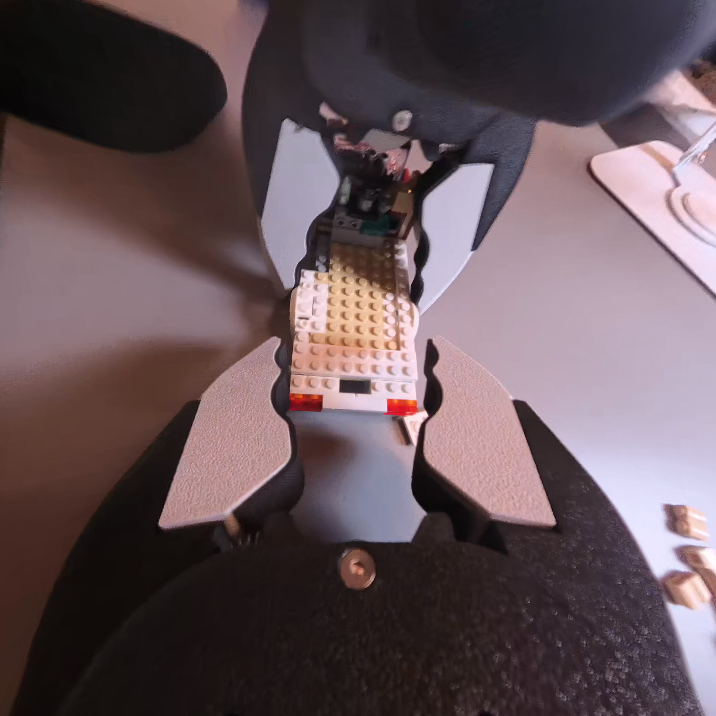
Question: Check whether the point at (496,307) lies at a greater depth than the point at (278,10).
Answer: yes

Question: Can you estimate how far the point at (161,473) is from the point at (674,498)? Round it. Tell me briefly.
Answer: Approximately 0.26 m.

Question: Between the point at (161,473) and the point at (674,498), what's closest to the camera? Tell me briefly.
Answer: I'd say the point at (161,473).

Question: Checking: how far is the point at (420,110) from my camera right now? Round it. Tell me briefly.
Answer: 0.10 m or so.

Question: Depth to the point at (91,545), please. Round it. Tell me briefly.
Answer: I'd say 0.06 m.

